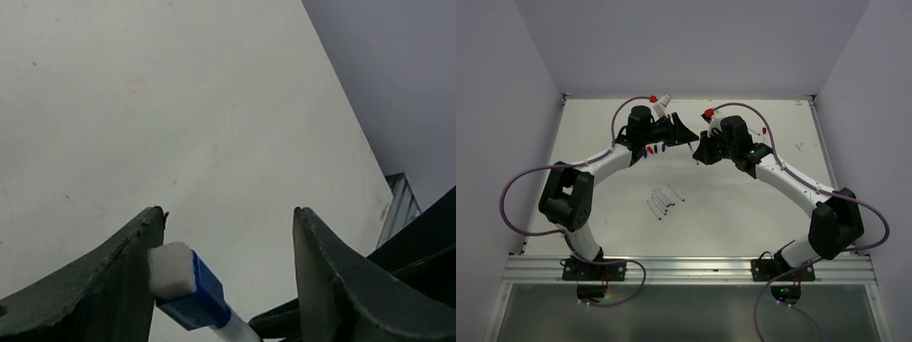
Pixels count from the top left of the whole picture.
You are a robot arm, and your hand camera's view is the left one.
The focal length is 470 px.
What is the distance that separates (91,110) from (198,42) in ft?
0.49

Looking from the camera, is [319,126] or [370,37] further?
[370,37]

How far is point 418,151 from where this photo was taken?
73.4 cm

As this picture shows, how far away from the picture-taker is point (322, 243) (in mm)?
108

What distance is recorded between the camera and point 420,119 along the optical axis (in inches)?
27.55

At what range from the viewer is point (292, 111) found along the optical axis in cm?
56.3

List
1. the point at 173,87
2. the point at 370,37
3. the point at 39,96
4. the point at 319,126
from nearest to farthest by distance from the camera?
the point at 39,96
the point at 173,87
the point at 319,126
the point at 370,37

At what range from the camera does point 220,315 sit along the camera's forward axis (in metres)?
0.13

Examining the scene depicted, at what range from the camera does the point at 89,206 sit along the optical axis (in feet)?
1.10

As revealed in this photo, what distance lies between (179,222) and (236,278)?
0.08 metres

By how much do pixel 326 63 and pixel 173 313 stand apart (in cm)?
58.6

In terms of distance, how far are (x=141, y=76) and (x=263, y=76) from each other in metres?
0.18

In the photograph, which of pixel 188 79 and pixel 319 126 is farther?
pixel 319 126

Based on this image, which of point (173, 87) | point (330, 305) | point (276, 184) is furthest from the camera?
point (276, 184)

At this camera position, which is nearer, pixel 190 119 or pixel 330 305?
pixel 330 305

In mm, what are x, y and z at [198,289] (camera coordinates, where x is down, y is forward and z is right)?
(29, 118, -7)

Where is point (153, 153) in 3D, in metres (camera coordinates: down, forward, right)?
(-0.015, 0.386, -0.060)

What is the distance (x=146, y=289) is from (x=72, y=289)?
39 millimetres

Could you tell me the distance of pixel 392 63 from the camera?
671 millimetres

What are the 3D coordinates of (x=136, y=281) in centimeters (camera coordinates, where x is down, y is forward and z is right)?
(2.6, 11.6, -2.2)

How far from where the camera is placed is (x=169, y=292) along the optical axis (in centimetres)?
11.6

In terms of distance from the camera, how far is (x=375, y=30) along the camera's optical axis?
0.66m

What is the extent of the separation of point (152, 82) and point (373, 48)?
40.7 cm
